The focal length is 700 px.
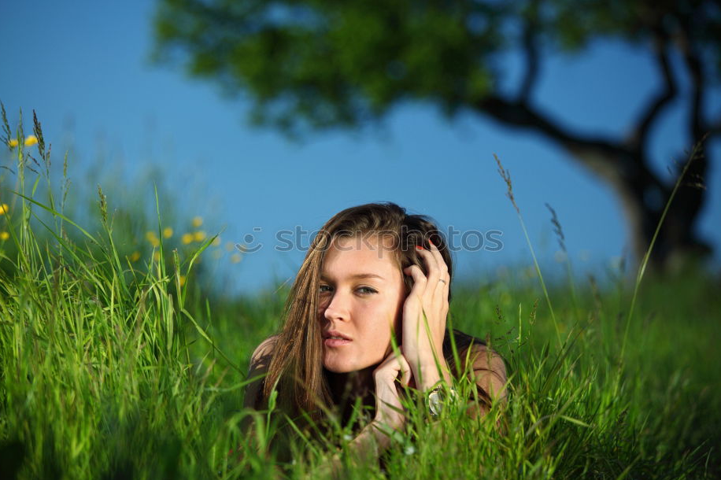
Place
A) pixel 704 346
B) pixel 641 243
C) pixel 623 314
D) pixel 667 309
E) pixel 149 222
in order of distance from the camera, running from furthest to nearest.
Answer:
pixel 641 243 → pixel 667 309 → pixel 704 346 → pixel 149 222 → pixel 623 314

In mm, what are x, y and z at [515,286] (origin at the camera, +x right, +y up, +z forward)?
(1102, -326, 4978)

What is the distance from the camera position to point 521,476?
247cm

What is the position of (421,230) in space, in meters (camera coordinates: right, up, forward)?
(0.27, 0.04, 3.13)

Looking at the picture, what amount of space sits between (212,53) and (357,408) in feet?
47.8

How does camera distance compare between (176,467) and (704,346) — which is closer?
(176,467)

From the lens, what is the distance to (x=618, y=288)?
4.36 meters

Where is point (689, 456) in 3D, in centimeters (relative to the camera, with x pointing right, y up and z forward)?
(169, -111, 359)

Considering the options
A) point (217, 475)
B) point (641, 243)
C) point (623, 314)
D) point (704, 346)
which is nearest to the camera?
point (217, 475)

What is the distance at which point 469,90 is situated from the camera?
13547 mm

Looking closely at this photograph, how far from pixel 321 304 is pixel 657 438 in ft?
7.69

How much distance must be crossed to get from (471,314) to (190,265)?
231 cm

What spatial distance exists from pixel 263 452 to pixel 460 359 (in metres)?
1.10

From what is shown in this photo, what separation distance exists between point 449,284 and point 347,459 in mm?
1015

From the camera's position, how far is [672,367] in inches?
252

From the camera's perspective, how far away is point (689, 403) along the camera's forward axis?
554cm

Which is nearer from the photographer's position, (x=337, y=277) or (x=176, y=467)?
(x=176, y=467)

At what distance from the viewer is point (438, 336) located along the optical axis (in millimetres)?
2765

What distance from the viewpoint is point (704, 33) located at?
1505 centimetres

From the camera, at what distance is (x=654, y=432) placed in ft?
13.6

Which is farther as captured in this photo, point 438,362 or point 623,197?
point 623,197

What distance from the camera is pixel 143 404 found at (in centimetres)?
236

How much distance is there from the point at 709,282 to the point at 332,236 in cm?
1106
